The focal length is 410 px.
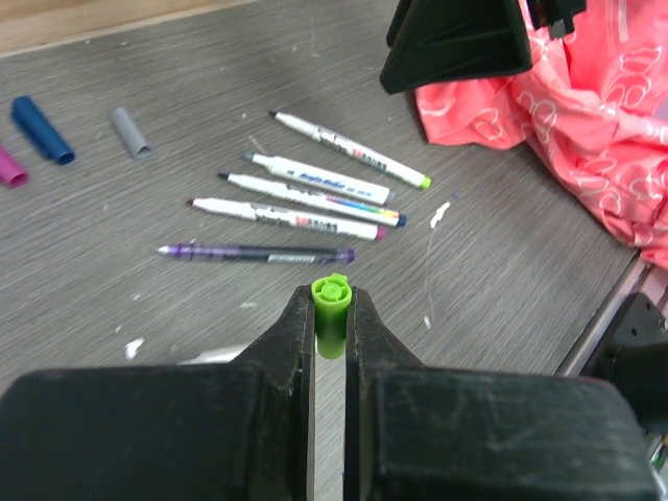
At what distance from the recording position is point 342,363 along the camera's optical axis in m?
0.25

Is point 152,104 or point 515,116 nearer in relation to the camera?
point 152,104

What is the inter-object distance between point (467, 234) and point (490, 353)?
0.310ft

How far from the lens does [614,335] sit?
13.49 inches

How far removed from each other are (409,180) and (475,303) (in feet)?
0.35

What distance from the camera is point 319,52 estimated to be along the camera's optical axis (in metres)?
0.34

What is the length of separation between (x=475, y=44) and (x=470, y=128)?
176mm

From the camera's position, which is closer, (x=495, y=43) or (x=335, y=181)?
(x=495, y=43)

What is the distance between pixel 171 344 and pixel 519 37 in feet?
0.75

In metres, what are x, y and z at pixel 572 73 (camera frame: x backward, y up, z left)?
(-0.365, 0.161, -0.215)

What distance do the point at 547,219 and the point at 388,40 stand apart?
0.758ft

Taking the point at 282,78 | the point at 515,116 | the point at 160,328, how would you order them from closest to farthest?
the point at 160,328 < the point at 282,78 < the point at 515,116

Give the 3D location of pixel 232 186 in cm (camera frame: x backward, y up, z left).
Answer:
(-26.6, 4.3, 6.6)

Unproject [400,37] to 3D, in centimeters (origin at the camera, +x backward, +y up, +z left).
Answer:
(-20.5, 10.9, -3.3)

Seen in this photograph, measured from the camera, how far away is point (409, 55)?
0.21m

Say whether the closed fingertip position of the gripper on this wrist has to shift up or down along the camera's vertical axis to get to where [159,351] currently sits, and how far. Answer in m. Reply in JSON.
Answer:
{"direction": "down", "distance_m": 0.035}

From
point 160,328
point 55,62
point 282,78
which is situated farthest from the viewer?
point 282,78

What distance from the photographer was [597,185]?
376 millimetres

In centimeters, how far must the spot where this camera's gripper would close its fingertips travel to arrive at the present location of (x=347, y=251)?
12.4

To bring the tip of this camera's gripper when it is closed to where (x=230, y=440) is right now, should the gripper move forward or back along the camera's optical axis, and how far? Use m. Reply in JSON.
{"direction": "back", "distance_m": 0.113}

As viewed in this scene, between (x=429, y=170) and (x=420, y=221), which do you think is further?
(x=429, y=170)

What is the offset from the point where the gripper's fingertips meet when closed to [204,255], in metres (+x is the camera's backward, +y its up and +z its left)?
(-0.087, 0.015, 0.073)

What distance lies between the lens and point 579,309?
0.35 meters

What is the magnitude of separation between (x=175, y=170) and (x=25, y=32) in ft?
0.37

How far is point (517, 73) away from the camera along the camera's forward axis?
0.637 feet

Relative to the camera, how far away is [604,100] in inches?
14.16

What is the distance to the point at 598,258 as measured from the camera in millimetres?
385
